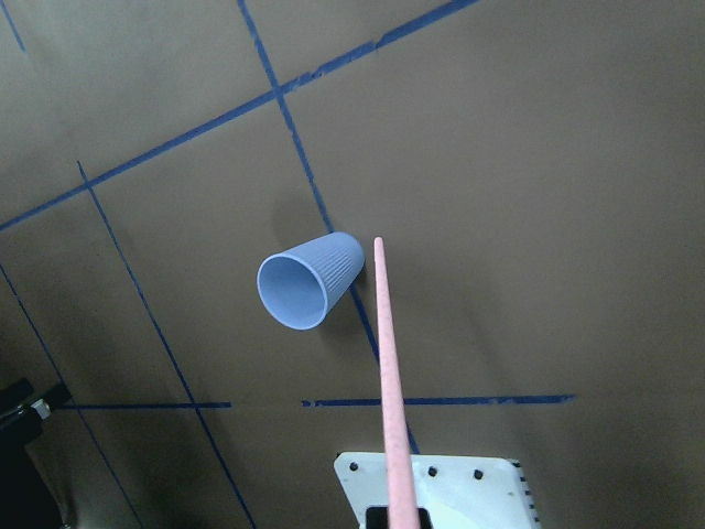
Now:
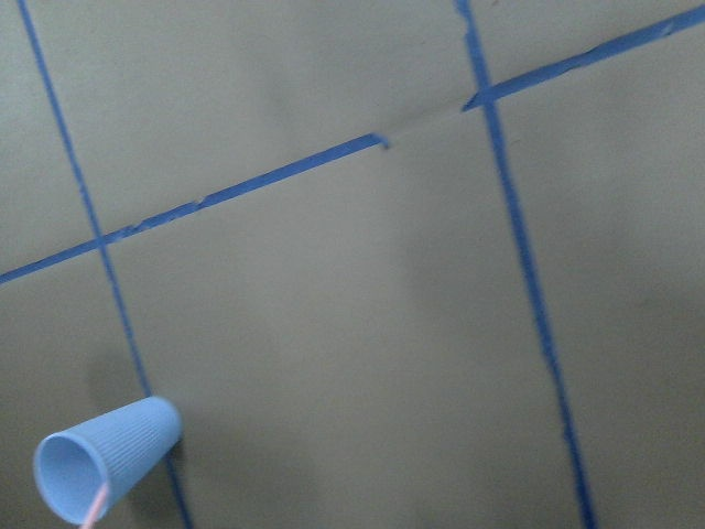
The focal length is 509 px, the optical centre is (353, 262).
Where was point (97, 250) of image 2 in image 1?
[275, 100]
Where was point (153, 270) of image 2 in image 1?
[332, 114]
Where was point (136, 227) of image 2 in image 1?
[312, 74]
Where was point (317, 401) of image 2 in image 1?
[497, 224]
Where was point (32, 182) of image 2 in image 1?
[208, 40]
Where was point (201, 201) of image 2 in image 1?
[378, 39]
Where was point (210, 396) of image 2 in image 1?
[391, 227]
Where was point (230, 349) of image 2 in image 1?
[410, 183]
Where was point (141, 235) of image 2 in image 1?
[319, 80]
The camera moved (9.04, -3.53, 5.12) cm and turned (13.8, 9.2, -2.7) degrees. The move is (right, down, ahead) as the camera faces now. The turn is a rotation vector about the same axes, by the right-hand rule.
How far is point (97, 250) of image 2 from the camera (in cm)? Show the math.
In image 1: (275, 100)
Lens distortion: small
With the camera's turn undone = (275, 100) rotated by (-13.8, -9.2, 2.7) degrees = (199, 219)
Shift in x = 199 - 97 = 102 px
Pixels from centre = 199 - 353 = -154 px
Depth = (focal length × move right - pixels from centre × move ahead) / shift = (509 × 9.04 - (-154) × 5.12) / 102 = (4601.36 - (-788.48)) / 102 = 5389.84 / 102 = 52.8 cm
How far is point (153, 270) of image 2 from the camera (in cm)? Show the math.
In image 1: (332, 114)
Lens distortion: small
With the camera's turn undone = (332, 114) rotated by (-13.8, -9.2, 2.7) degrees = (255, 237)
Shift in x = 255 - 153 = 102 px
Pixels from centre = 255 - 353 = -98 px
Depth = (focal length × move right - pixels from centre × move ahead) / shift = (509 × 9.04 - (-98) × 5.12) / 102 = (4601.36 - (-501.76)) / 102 = 5103.12 / 102 = 50.0 cm
